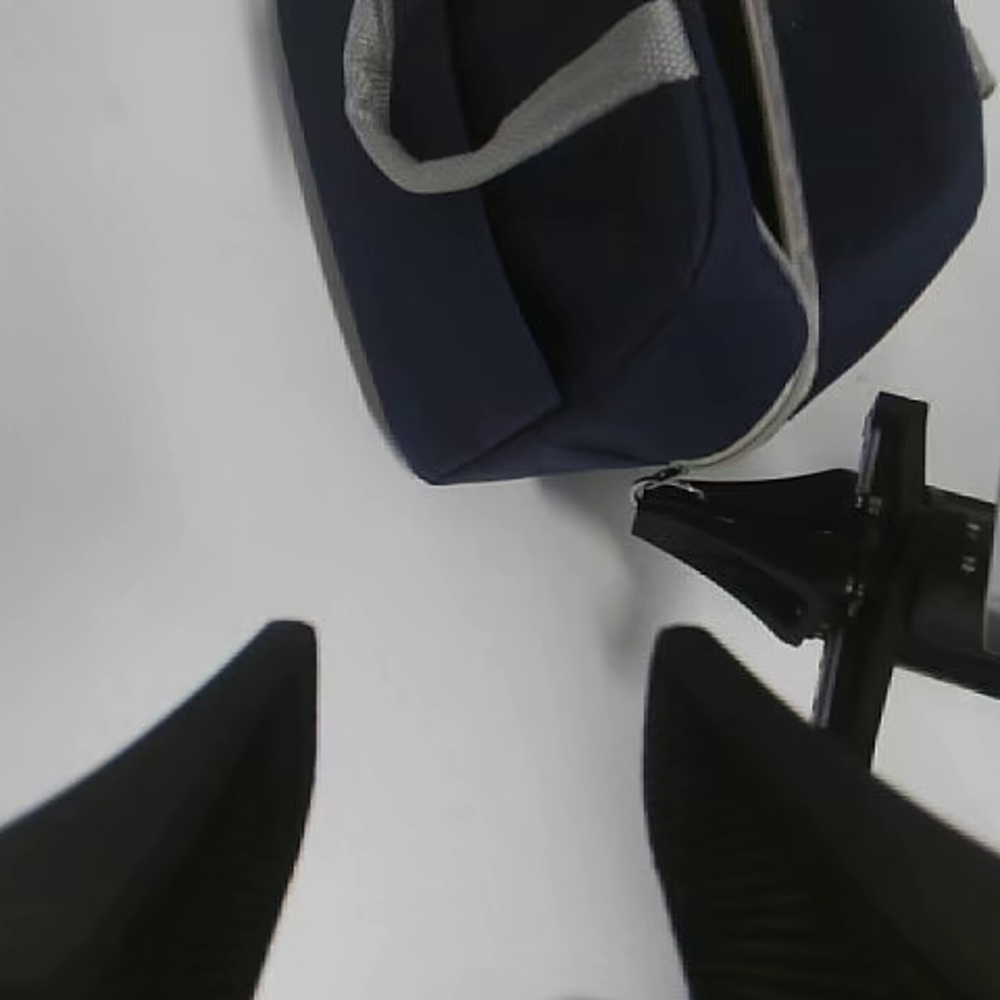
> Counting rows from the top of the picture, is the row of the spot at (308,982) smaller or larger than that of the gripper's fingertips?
larger
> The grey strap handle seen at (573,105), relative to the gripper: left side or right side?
right
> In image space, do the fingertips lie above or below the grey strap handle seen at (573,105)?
below
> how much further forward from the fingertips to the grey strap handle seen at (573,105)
around 18.0 centimetres
